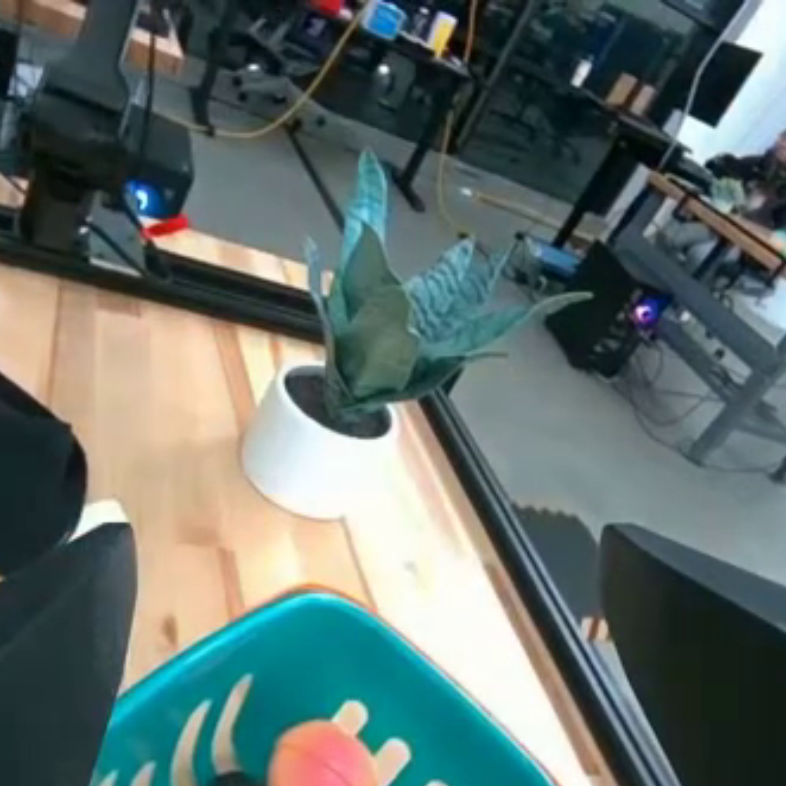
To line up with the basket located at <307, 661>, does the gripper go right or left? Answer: left
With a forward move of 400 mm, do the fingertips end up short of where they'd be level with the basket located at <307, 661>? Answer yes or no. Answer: No
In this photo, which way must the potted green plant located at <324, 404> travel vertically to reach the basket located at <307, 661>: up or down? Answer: down
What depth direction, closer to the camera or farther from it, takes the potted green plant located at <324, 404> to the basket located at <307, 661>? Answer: closer
